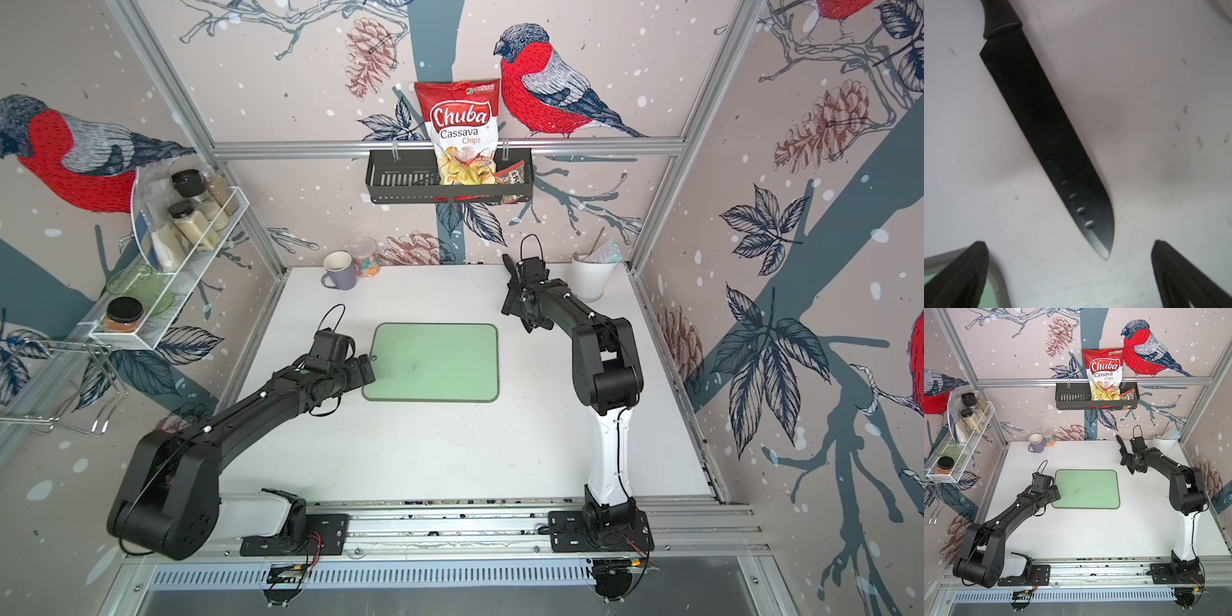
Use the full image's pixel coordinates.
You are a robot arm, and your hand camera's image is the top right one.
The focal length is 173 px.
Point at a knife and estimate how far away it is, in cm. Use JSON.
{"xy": [1049, 139], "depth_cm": 14.6}
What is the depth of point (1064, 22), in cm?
15.2
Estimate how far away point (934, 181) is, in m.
0.168
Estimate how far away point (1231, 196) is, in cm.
12.8
